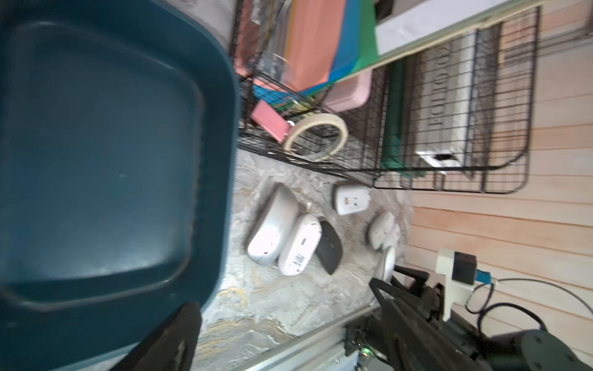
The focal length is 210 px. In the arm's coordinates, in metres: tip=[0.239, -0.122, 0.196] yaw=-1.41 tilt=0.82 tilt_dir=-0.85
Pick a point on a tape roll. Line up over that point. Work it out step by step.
Tape roll: pixel (322, 119)
Where the gripper would land: (180, 230)
Gap right in the image ≈ 0.142 m
Gap up in the image ≈ 0.121 m
Image right, in the arm's axes = (cos(yaw), sin(yaw)) = (cos(-1.41), sin(-1.41)) = (0.160, -0.987)
Image up, in the arm's axes = (-sin(yaw), cos(yaw)) = (0.987, 0.160)
Move = gap right × image right + gap up × image up = 0.142 × (0.160, -0.987) + 0.121 × (0.987, 0.160) = (0.142, -0.121) m
New position = tip + move = (0.239, -0.122) + (0.142, -0.121) = (0.381, -0.243) m
Distance to move = √(0.142² + (-0.121)²) = 0.187 m
Already lined up (within 0.02 m)? 0.187 ≥ 0.02, so no
